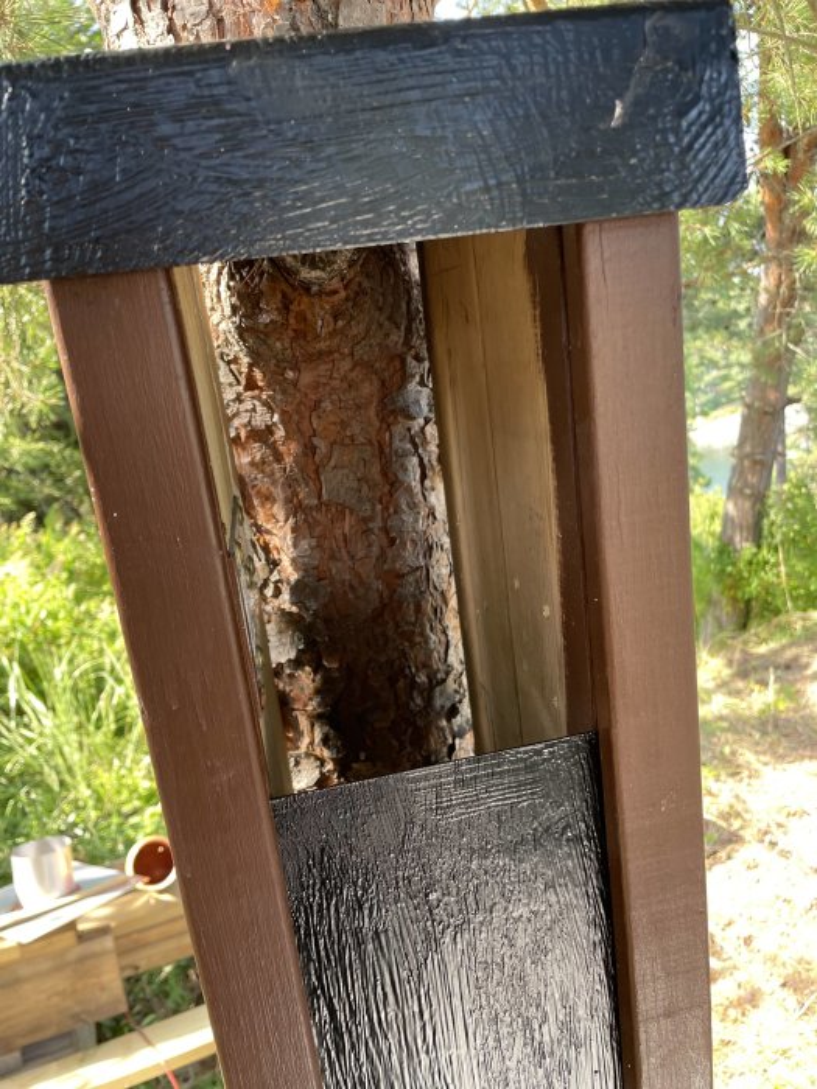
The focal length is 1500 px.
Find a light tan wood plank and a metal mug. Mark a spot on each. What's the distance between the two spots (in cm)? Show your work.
Light tan wood plank: pixel (497, 484), depth ≈ 113.0 cm
Metal mug: pixel (42, 870), depth ≈ 205.2 cm
Difference across the image ≈ 75.1 cm
Depth difference = 205.2 − 113.0 = 92.2 cm
Distance = √(difference across the image² + depth difference²) = √(75.1² + 92.2²) = 118.9 cm
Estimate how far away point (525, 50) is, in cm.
80.6
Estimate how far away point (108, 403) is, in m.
0.830
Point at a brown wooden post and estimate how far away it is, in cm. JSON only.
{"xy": [598, 557], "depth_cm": 89.5}
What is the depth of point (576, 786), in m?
0.956
